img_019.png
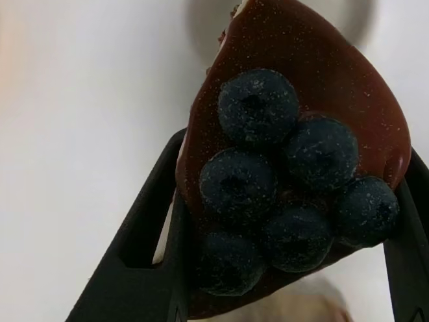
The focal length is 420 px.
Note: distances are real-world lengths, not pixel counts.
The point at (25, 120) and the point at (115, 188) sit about ten centimetres from each other.
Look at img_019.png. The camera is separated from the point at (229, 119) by ten centimetres.
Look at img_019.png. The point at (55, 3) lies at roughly thirty-eight centimetres from the camera.
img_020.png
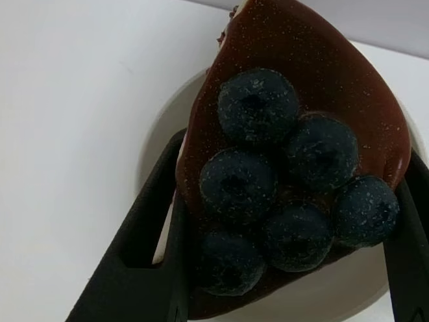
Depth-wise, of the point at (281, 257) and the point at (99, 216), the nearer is the point at (281, 257).
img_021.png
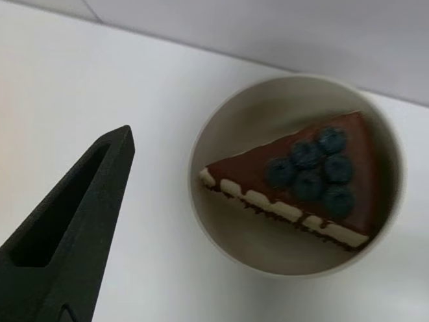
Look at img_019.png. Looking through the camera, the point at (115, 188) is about thirty-three centimetres away.
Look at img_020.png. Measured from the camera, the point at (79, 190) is twenty-six centimetres away.
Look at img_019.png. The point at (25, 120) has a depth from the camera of thirty-seven centimetres.
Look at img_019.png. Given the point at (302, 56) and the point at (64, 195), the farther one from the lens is the point at (64, 195).
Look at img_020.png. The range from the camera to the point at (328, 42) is eleven centimetres.
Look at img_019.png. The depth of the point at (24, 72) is thirty-eight centimetres.
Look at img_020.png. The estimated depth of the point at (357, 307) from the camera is twenty centimetres.
